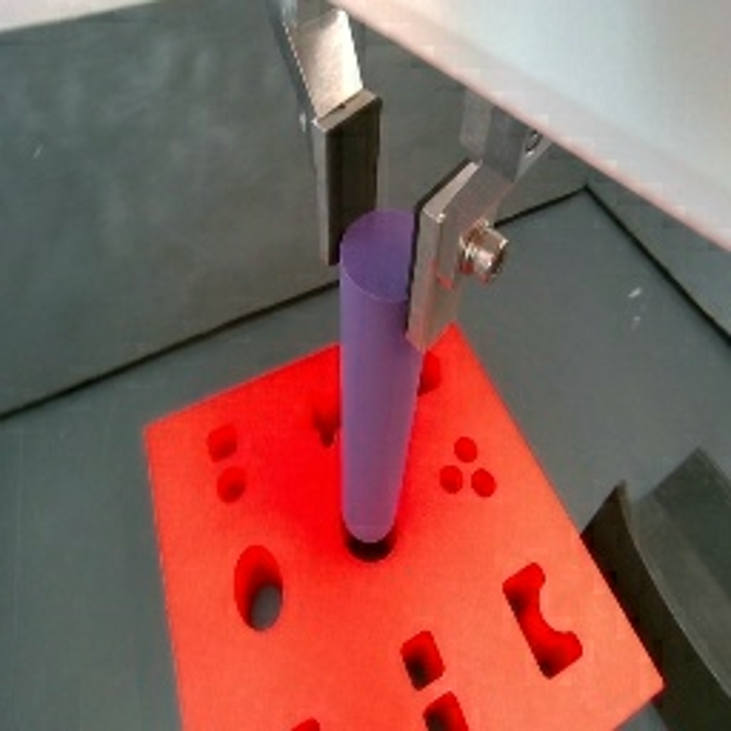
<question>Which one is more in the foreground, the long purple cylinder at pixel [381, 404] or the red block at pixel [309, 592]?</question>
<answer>the long purple cylinder</answer>
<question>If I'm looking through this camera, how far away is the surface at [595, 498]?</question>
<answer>33.1 centimetres</answer>
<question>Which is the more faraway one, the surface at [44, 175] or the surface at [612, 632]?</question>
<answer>the surface at [44, 175]</answer>
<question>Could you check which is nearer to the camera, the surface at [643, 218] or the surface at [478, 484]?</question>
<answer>the surface at [478, 484]</answer>
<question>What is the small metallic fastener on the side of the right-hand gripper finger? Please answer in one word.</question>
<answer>Screw</answer>
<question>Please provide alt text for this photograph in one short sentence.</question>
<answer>A gripper holds a purple cylinder at a hole in a red block.</answer>
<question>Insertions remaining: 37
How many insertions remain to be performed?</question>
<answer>37 insertions</answer>
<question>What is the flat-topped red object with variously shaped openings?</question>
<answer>A block with holes</answer>
